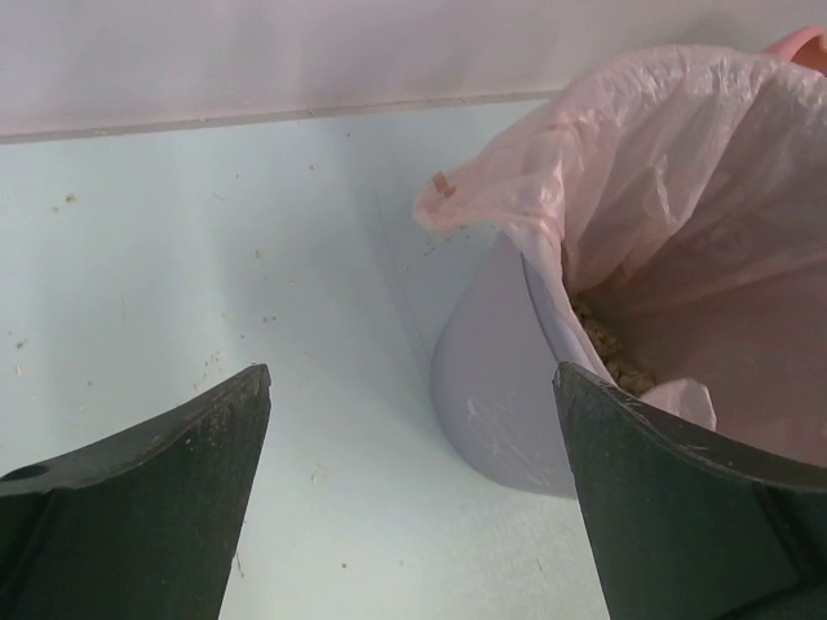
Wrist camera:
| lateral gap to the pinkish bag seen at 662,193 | Right: 151 mm |
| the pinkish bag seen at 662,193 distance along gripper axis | 169 mm |
